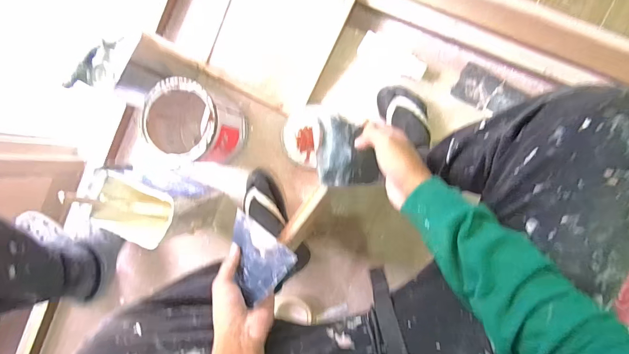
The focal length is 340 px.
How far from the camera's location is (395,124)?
73.3cm

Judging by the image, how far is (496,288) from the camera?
13.43 inches

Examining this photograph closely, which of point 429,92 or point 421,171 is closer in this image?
point 421,171

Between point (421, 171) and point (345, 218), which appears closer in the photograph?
point (421, 171)

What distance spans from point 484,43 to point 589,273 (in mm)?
548

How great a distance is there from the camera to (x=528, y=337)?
1.058 ft

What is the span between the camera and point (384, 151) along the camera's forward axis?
0.406 metres

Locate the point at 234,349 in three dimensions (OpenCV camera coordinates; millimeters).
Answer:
(-94, 203, 403)

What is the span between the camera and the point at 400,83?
0.786m

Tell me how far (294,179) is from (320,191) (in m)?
0.327

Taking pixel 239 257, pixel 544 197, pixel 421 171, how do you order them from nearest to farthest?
pixel 544 197 < pixel 421 171 < pixel 239 257

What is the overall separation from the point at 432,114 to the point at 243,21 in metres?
0.489

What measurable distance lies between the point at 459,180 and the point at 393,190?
0.164 meters

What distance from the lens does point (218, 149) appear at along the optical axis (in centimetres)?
72.5

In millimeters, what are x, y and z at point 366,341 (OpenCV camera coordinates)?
(66, 207, 428)

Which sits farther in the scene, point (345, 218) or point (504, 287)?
point (345, 218)

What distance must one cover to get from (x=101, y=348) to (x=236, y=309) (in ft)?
0.495

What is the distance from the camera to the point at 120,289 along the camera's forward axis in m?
0.847

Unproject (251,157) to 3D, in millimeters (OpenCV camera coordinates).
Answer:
(-160, -50, 863)

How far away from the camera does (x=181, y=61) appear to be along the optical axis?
0.801 meters

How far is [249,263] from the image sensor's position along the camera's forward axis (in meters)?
0.475

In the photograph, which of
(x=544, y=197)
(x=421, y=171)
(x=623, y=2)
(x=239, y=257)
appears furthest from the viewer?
(x=623, y=2)

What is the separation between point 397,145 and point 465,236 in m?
0.124
